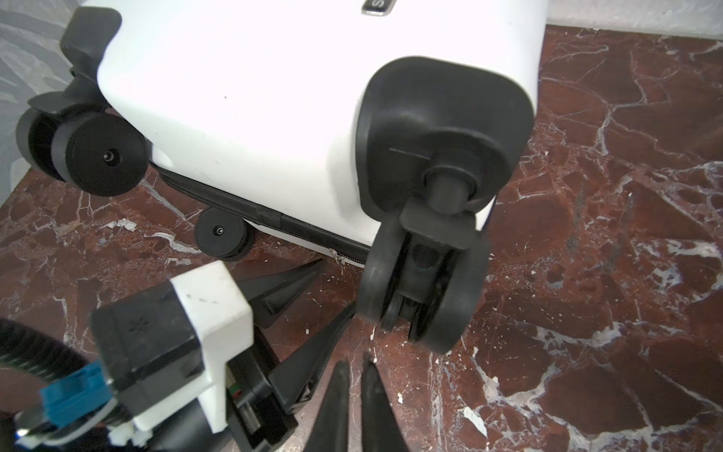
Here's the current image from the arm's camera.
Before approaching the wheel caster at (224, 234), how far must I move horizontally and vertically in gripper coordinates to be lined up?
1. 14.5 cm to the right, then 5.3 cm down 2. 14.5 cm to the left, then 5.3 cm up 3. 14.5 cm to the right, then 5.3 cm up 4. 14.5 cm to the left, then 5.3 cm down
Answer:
4. 14.5 cm to the left, then 5.3 cm down
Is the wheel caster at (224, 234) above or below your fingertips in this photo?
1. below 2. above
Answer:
2. above
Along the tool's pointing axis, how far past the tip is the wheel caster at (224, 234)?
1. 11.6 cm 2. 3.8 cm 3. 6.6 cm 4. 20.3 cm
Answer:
4. 20.3 cm
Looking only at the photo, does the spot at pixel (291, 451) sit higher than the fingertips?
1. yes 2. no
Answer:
2. no
